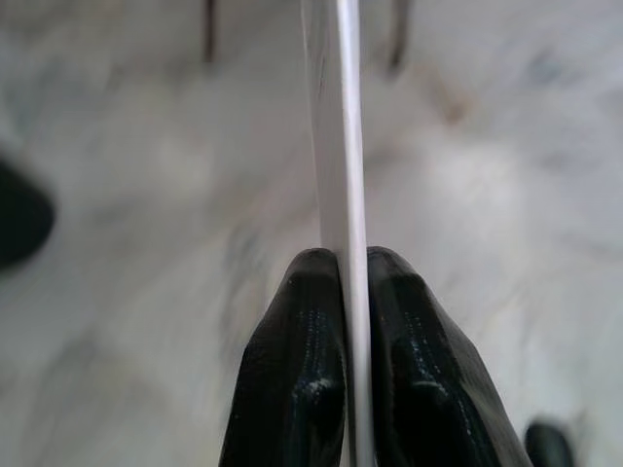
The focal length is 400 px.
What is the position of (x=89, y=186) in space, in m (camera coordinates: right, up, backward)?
(-0.494, 0.100, -0.867)

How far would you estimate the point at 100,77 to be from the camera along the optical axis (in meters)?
0.965

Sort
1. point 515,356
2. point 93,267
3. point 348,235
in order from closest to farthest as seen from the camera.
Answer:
point 348,235 < point 515,356 < point 93,267

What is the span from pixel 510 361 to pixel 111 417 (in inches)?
29.43

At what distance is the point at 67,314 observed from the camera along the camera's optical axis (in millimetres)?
803

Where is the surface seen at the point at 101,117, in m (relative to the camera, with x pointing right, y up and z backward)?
(-0.495, 0.269, -0.921)

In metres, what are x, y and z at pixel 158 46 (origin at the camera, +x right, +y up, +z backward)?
(-0.386, 0.463, -0.978)

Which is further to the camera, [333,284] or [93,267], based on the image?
[93,267]

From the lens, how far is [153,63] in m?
0.958

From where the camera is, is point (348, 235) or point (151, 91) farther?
point (151, 91)

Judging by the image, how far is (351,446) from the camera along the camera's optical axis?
6.6cm

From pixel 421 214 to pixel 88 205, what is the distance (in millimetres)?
709

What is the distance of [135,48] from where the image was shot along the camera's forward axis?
0.985m

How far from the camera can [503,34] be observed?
35.95 inches

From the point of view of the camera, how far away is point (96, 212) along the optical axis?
33.32 inches

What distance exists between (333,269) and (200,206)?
0.785 meters

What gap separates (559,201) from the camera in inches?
31.22

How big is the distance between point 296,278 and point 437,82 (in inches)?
36.51

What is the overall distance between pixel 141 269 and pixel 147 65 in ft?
1.677

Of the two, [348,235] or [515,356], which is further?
[515,356]

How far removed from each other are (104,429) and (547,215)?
0.970m

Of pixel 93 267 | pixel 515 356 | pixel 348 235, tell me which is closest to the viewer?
pixel 348 235

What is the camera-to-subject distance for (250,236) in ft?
2.624
